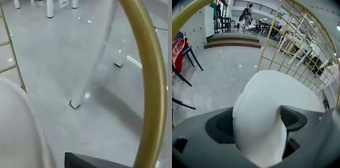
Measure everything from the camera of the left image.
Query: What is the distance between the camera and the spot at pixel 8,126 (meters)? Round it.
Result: 0.11 meters
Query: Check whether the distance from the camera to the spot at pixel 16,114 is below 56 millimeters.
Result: nope
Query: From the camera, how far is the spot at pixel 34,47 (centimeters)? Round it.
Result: 93 centimeters
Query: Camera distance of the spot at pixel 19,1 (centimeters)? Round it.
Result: 171 centimeters
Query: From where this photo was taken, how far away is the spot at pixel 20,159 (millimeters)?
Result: 89 millimeters
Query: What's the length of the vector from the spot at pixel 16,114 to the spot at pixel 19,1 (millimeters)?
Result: 2409 millimeters
